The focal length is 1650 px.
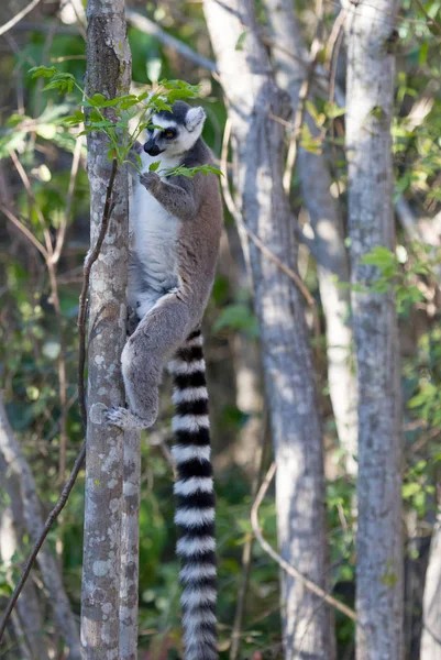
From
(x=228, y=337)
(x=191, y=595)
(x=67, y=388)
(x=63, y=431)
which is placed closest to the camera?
(x=191, y=595)

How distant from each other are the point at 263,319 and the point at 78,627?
111 inches

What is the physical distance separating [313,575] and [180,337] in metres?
2.69

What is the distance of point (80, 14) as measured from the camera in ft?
42.8

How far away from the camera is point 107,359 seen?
557 centimetres

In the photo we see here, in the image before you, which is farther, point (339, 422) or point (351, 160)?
point (339, 422)

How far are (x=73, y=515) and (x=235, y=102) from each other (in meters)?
3.75

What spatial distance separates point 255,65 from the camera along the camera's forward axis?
33.8ft

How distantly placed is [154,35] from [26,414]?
338cm

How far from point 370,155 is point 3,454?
279cm

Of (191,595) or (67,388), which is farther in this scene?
(67,388)

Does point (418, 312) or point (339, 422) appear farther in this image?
point (418, 312)

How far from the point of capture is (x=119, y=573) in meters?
5.54

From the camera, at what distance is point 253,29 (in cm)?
1037

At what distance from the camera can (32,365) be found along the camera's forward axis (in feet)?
42.7

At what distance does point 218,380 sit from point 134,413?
50.6 ft

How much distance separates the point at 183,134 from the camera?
8.79 m

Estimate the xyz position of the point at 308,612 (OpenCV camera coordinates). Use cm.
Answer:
(54, 173, 1015)

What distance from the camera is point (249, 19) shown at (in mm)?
10375

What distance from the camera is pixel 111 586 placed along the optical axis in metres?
5.46

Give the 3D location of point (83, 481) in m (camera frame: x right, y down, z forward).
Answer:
(-1.04, 1.15, 12.52)

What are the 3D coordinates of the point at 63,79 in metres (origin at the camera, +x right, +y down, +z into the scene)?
(-0.49, -0.77, 5.11)

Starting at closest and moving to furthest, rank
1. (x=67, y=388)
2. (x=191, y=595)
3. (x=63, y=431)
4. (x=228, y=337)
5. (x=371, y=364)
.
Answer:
1. (x=191, y=595)
2. (x=371, y=364)
3. (x=63, y=431)
4. (x=67, y=388)
5. (x=228, y=337)
